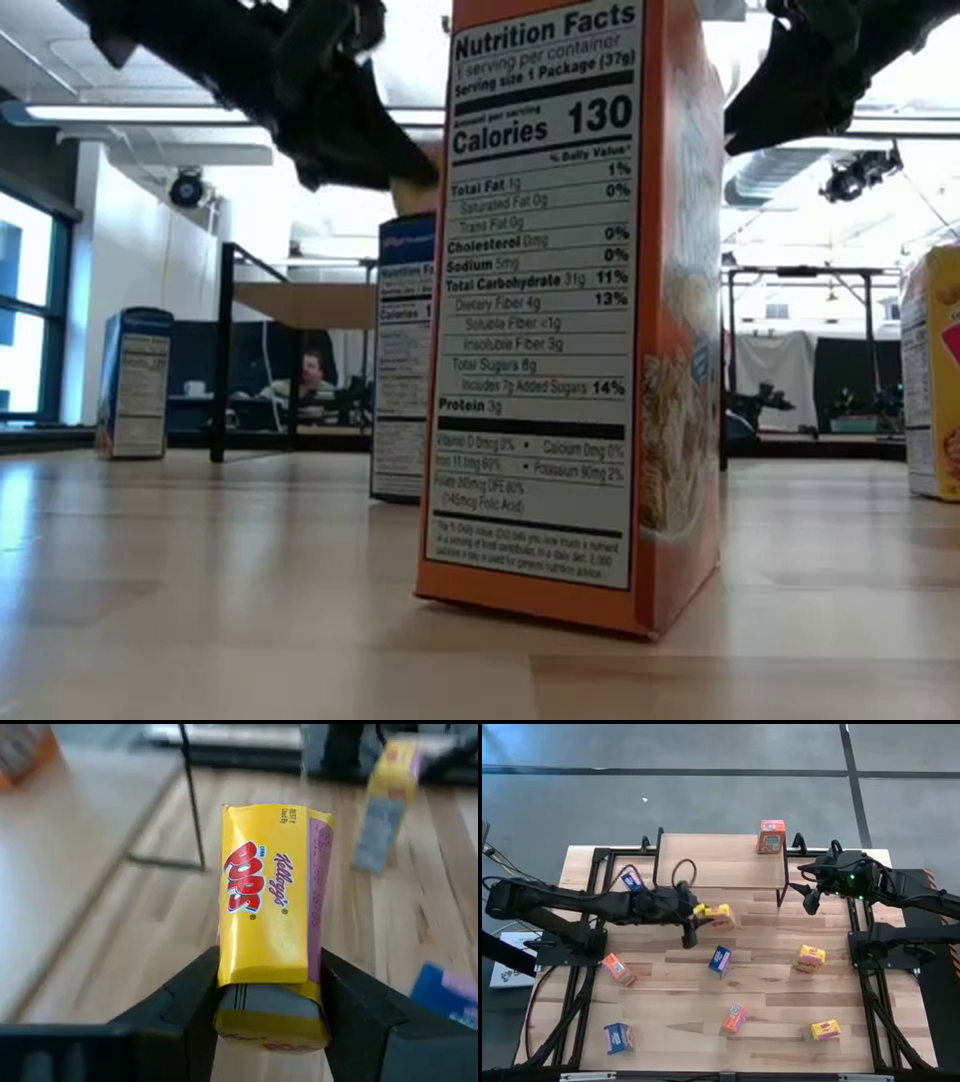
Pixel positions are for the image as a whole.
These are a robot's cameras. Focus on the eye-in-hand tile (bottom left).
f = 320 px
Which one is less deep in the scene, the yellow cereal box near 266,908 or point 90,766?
the yellow cereal box near 266,908

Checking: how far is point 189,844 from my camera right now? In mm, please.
~443 millimeters

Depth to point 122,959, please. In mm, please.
~329 millimeters

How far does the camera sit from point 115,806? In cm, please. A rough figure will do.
~25 centimeters

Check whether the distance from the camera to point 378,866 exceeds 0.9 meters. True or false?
false

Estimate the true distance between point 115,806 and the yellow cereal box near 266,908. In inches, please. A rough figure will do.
~8 inches

